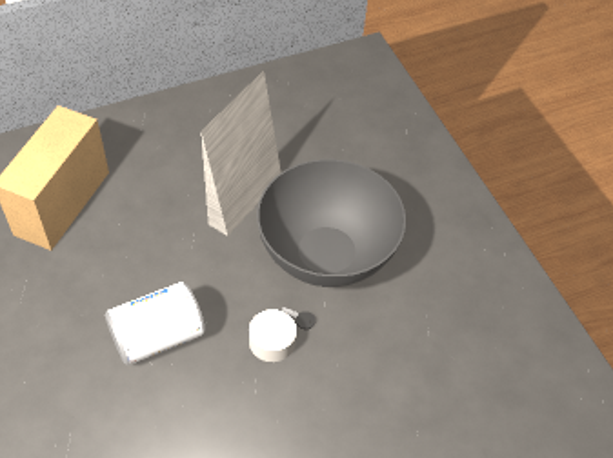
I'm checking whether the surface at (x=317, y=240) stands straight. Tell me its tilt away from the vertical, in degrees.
90
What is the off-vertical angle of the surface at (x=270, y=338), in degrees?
89
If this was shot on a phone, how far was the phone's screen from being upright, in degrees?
53
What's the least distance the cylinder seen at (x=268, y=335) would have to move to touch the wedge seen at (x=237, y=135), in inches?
6.0
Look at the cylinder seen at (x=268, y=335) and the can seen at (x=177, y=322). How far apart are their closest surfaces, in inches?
2.2
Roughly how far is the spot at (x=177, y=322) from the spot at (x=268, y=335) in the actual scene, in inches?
4.6
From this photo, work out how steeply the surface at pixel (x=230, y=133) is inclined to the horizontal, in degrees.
80
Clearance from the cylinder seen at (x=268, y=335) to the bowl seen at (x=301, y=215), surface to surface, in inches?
1.9
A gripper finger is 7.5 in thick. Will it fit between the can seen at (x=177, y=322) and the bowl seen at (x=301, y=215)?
no
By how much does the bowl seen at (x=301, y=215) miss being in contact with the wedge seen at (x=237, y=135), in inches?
1.7
